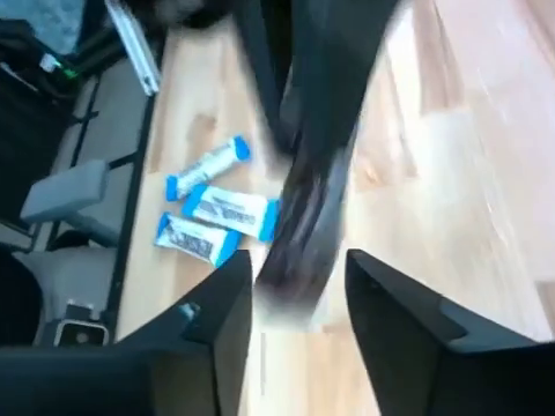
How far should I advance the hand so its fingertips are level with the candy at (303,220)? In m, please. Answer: 0.012 metres
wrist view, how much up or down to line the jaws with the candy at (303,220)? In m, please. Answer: up by 0.010 metres
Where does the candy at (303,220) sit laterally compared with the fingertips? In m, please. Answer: left by 0.001 metres
